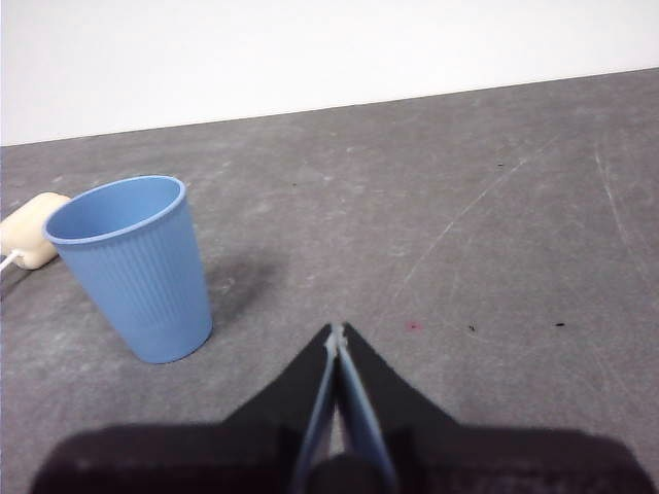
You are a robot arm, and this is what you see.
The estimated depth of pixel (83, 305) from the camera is 38.2 cm.
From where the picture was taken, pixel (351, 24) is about 67.9 cm away.
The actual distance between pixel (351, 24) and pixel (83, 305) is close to 52.8 cm.
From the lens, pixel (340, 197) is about 47.5 cm away.
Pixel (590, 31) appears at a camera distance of 65.0 cm.
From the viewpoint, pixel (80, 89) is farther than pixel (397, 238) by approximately 37.7 cm.
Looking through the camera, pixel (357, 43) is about 69.3 cm away.
